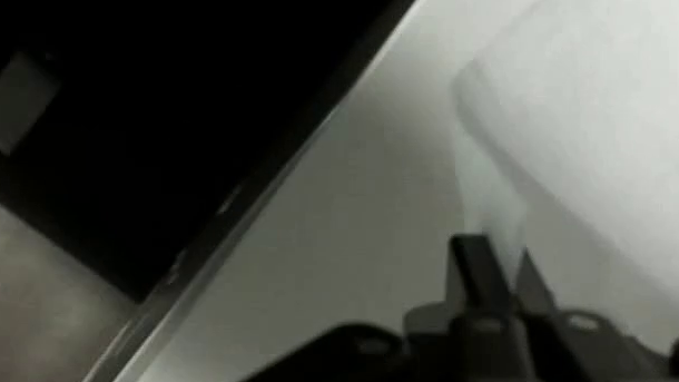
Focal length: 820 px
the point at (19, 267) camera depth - 123 cm.
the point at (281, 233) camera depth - 28 cm.
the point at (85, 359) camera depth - 126 cm.
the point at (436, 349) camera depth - 13 cm.
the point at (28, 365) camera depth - 126 cm.
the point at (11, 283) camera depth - 124 cm.
